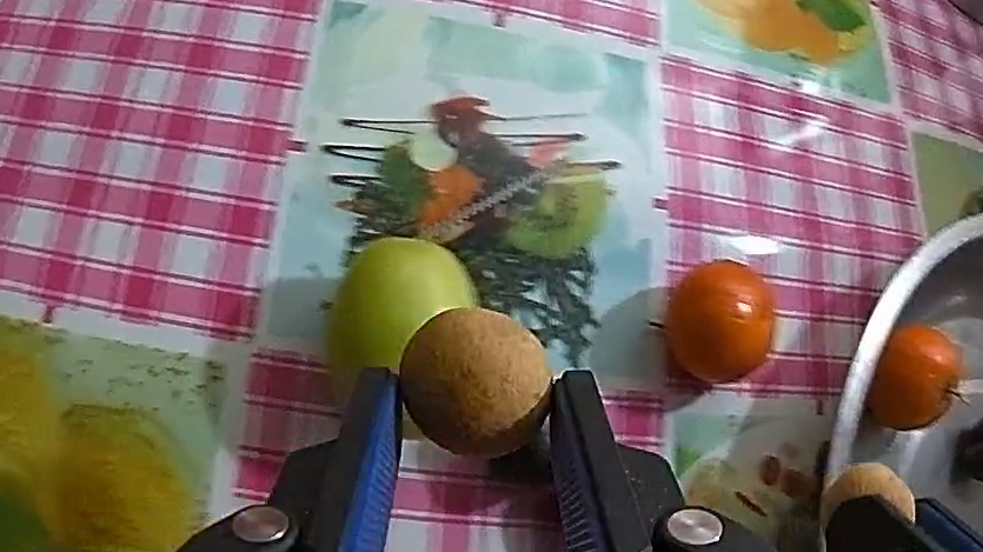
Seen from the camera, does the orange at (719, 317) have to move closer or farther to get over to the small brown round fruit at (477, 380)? closer
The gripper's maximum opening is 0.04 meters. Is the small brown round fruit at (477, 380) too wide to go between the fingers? no
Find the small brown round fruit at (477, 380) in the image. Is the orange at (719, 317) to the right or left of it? right
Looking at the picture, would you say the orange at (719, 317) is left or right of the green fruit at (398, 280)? right
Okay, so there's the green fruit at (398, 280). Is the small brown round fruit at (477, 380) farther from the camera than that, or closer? closer
